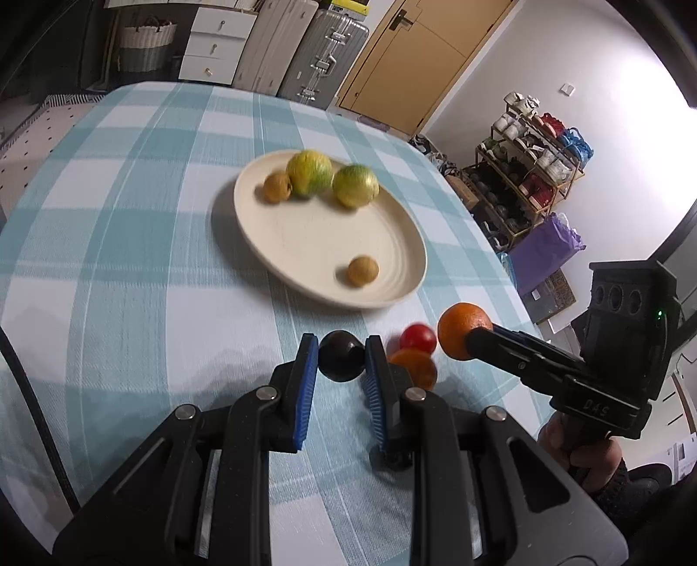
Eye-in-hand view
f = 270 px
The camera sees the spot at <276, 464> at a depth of 12.4 centimeters.
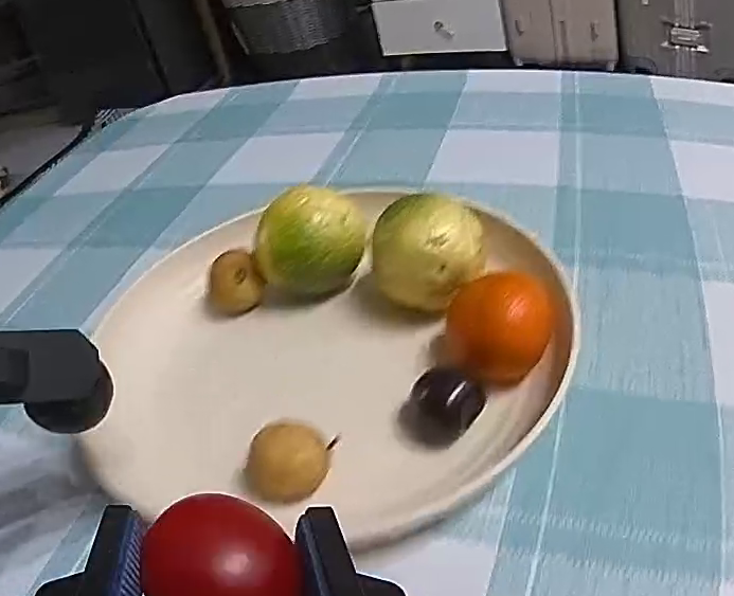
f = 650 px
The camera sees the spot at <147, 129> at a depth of 54.9 centimeters.
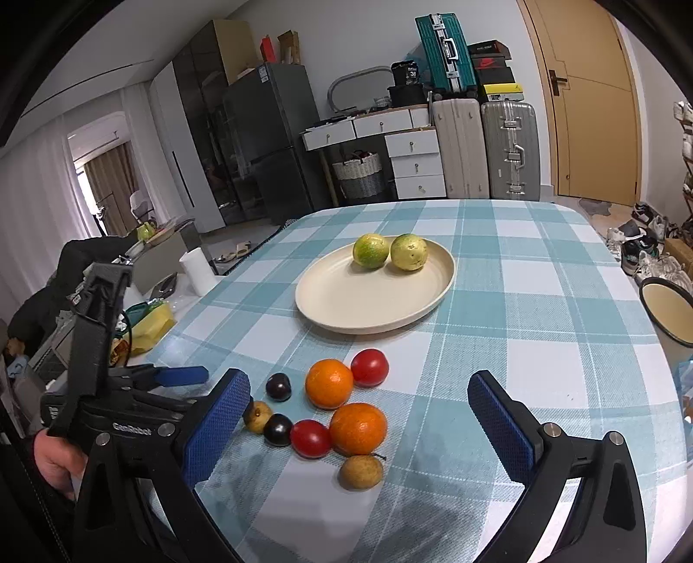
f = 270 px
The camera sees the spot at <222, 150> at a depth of 208.7 centimeters.
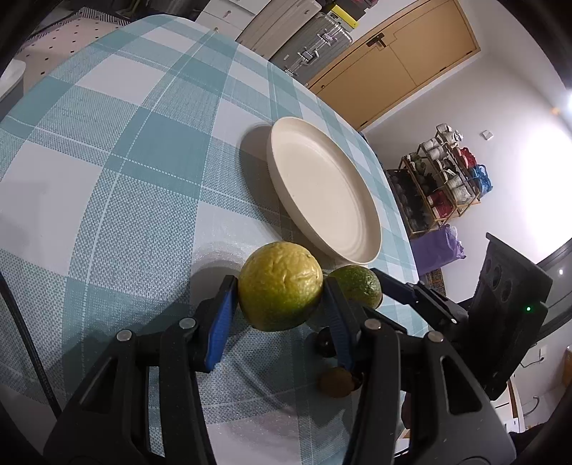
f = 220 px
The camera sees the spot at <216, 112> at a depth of 19.9 centimeters.
